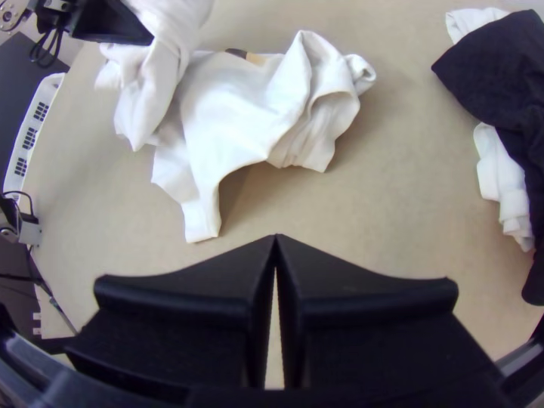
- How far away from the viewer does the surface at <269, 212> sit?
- I'd estimate 25.8 centimetres.
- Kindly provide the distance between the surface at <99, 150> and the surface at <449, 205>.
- About 51.6 centimetres apart.
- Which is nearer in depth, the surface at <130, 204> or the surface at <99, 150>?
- Pretty sure it's the surface at <130, 204>.
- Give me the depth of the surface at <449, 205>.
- It's about 19.9 centimetres away.
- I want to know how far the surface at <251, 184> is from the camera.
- Around 26.9 centimetres.
